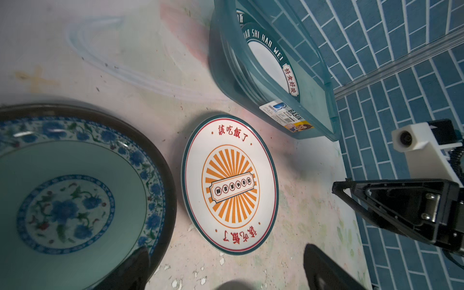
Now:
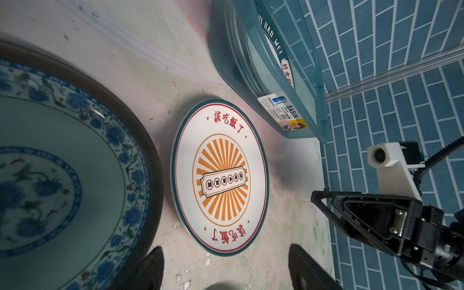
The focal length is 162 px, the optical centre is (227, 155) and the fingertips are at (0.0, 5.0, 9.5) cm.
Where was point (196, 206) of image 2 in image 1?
[207, 211]
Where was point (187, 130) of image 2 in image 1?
[194, 145]
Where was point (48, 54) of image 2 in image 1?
[88, 106]
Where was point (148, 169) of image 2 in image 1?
[163, 182]
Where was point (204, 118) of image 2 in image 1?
[209, 133]
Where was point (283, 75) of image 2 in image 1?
[277, 85]
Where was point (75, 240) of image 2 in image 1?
[112, 241]
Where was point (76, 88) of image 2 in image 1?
[106, 127]
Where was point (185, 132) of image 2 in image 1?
[192, 148]
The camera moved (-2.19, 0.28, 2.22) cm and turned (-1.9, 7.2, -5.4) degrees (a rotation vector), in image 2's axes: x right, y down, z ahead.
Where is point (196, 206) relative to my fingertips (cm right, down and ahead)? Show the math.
Same point in image 1: (207, 211)
Lens distortion: small
Without the rotation = (207, 211) rotated by (1.9, -7.2, 5.4) degrees = (181, 203)
Disparity in x = 181 − 196 = -15 px
Pixels from centre = 181 − 227 = -46 px
Depth = (focal length × move right − pixels from centre × move ahead) ÷ disparity = (162 × (-2.19) − (-46) × 2.22) ÷ (-15) = (-354.78 − (-102.12)) ÷ (-15) = -252.66 ÷ (-15) = 16.8 cm
Right of the camera ≈ -3.1 cm
Down from the camera ≈ 5.0 cm
Offset = (right, down, depth) − fingertips = (-3.1, 5.0, 16.8) − (0.0, 5.0, 9.5) = (-3.1, 0.0, 7.3) cm
Between the fingers? no
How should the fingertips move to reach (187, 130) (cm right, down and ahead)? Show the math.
Same point in image 1: (194, 145)
Lens distortion: small
Without the rotation = (194, 145) rotated by (1.9, -7.2, 5.4) degrees = (173, 135)
Disparity in x = 173 − 187 = -14 px
Pixels from centre = 173 − 227 = -54 px
Depth = (focal length × move right − pixels from centre × move ahead) ÷ disparity = (162 × (-2.19) − (-54) × 2.22) ÷ (-14) = (-354.78 − (-119.88)) ÷ (-14) = -234.9 ÷ (-14) = 16.8 cm
Right of the camera ≈ -4.1 cm
Down from the camera ≈ -2.4 cm
Offset = (right, down, depth) − fingertips = (-4.1, -2.4, 16.8) − (0.0, 5.0, 9.5) = (-4.1, -7.4, 7.3) cm
Between the fingers? no
